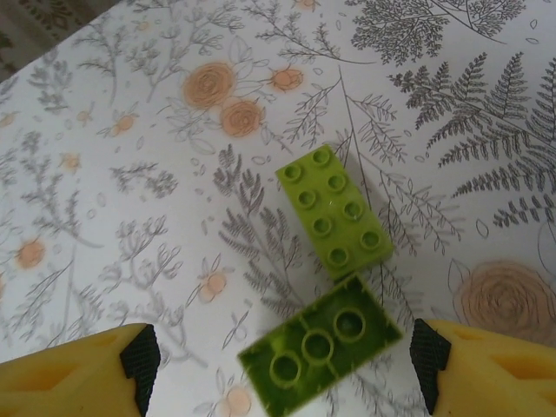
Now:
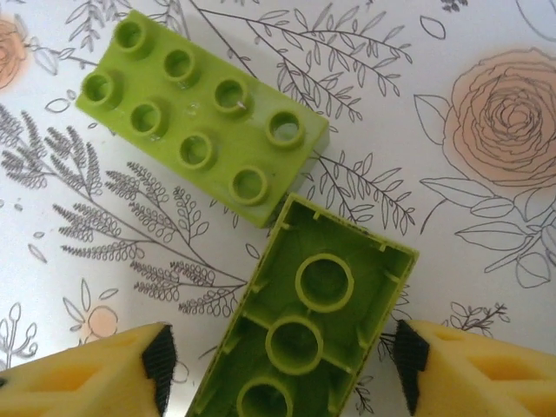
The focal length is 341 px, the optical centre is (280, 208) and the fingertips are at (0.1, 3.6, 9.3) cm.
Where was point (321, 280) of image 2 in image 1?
[348, 323]
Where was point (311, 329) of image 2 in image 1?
[330, 344]
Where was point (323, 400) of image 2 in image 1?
[315, 384]
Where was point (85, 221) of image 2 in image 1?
[238, 226]
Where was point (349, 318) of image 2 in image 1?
[351, 355]
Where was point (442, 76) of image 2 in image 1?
[474, 257]
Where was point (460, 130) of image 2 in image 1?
[469, 293]
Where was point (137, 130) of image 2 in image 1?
[299, 201]
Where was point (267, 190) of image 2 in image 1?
[345, 264]
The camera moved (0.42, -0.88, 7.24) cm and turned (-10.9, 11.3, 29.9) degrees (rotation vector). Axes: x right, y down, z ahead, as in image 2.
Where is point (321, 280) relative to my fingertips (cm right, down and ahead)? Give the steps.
Match in image 1: (348, 323)
Lens distortion: small
Corrected for the turn = (348, 323) rotated by (10.9, -11.3, -29.9) degrees = (310, 226)
Disparity in y = 226 - 280 = -54 px
Pixels from centre = 226 - 208 = 18 px
Depth = (focal length * move down - pixels from centre * move ahead) / disparity = (341 * (-0.88) - 18 * 7.24) / (-54) = (-300.08 - 130.32) / (-54) = -430.4 / (-54) = 8.0 cm
Right of the camera = (x - centre x) * depth / focal length = (321 - 280) * 8.0 / 341 = 1.0 cm
Down from the camera = (y - centre y) * depth / focal length = (280 - 208) * 8.0 / 341 = 1.7 cm
Offset = (right, down, depth) - fingertips = (1.0, 1.7, 8.0) - (0.1, 3.6, 9.3) = (0.9, -1.9, -1.3) cm
Between the fingers? no
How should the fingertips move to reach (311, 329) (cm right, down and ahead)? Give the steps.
Match in image 1: (330, 344)
Lens distortion: small
Corrected for the turn = (330, 344) rotated by (10.9, -11.3, -29.9) degrees = (305, 251)
Disparity in y = 251 - 329 = -78 px
Pixels from centre = 251 - 208 = 43 px
Depth = (focal length * move down - pixels from centre * move ahead) / disparity = (341 * (-0.88) - 43 * 7.24) / (-78) = (-300.08 - 311.32) / (-78) = -611.4 / (-78) = 7.8 cm
Right of the camera = (x - centre x) * depth / focal length = (311 - 280) * 7.8 / 341 = 0.7 cm
Down from the camera = (y - centre y) * depth / focal length = (329 - 208) * 7.8 / 341 = 2.8 cm
Offset = (right, down, depth) - fingertips = (0.7, 2.8, 7.8) - (0.1, 3.6, 9.3) = (0.6, -0.8, -1.5) cm
Between the fingers? maybe
